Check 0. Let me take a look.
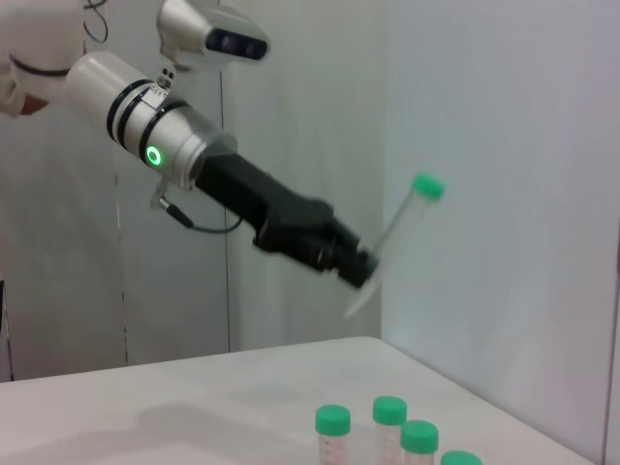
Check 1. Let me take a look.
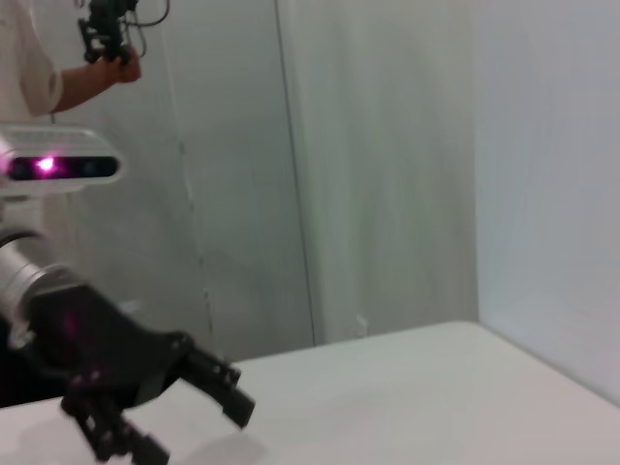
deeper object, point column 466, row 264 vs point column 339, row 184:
Point column 339, row 184.
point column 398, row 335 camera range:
32.5 inches.
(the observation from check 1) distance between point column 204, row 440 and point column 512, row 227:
17.2 inches.
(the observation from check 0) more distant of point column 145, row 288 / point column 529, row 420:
Point column 145, row 288.
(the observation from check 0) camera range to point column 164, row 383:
30.4 inches.
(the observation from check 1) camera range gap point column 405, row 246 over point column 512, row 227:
16.3 inches.
